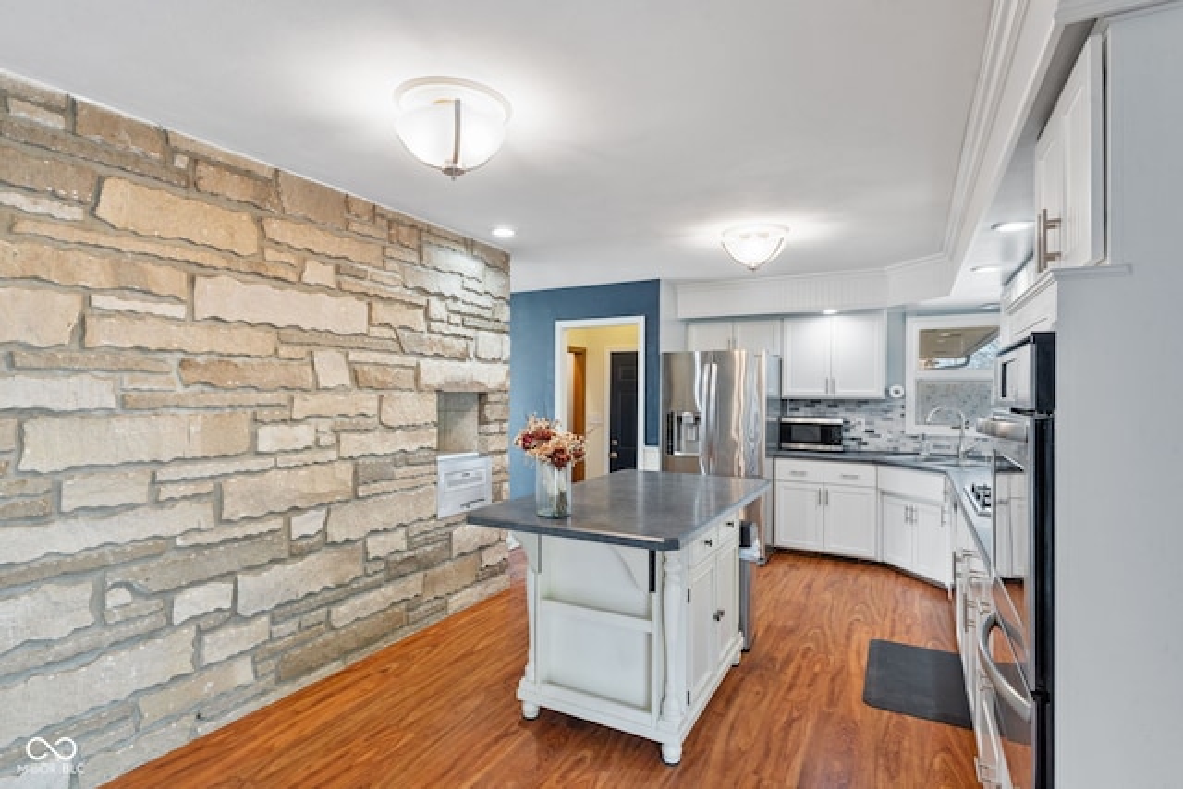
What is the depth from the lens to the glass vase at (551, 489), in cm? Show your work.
Edge pixels: (553, 464), (553, 518)
Physical span across the view ≈ 21.3 cm
Span in pixels = 518 − 464 = 54 px
Focal length ≈ 610 px
Depth = focal length × physical span / span in pixels = 610 × 21.3 / 54 = 240.6 cm
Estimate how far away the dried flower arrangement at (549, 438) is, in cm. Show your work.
Edge pixels: (521, 428), (582, 461)
Physical span across the view ≈ 28.0 cm
Span in pixels = √((582 − 521)² + (461 − 428)²) = 69 px
Depth = focal length × physical span / span in pixels = 610 × 28.0 / 69 = 247.5 cm
